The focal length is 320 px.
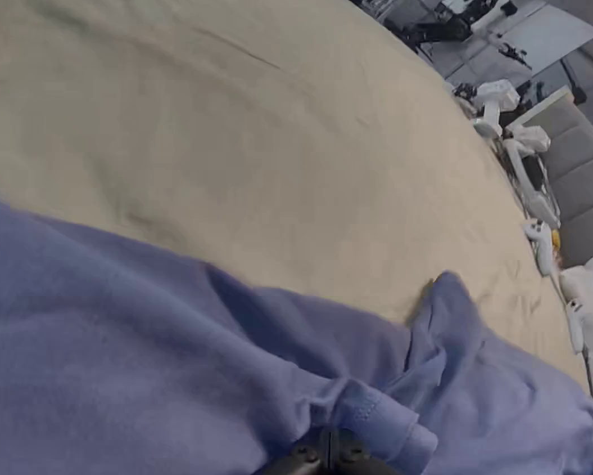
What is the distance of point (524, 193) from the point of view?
2.187 ft

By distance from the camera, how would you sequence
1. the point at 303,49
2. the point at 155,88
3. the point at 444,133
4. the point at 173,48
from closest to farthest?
the point at 155,88, the point at 173,48, the point at 303,49, the point at 444,133

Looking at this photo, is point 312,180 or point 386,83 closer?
point 312,180

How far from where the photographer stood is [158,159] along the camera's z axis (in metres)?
0.12

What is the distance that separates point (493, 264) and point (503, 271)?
0.03 meters

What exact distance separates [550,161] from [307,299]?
116.9 centimetres

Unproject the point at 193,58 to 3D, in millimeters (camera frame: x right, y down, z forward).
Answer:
(-63, -109, 170)

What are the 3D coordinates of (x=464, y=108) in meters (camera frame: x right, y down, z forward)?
(0.487, -0.414, 0.841)

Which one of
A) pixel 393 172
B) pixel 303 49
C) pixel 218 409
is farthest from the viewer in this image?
pixel 303 49

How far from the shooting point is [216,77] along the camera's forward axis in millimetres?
172

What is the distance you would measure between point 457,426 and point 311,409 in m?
0.09

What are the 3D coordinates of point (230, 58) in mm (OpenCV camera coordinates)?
(-46, -121, 193)

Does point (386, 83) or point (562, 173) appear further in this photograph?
point (562, 173)

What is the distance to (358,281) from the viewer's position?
161mm

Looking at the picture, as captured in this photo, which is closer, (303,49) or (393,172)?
(393,172)

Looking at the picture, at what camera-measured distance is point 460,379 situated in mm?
148

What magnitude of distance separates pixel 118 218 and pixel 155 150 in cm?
3.5

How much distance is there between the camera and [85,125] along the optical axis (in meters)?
0.11

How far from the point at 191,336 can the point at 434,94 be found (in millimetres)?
714

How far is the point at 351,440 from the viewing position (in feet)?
0.26

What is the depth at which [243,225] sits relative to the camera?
0.442 ft

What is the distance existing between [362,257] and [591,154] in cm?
111.5

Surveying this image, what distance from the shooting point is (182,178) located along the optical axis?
0.13m
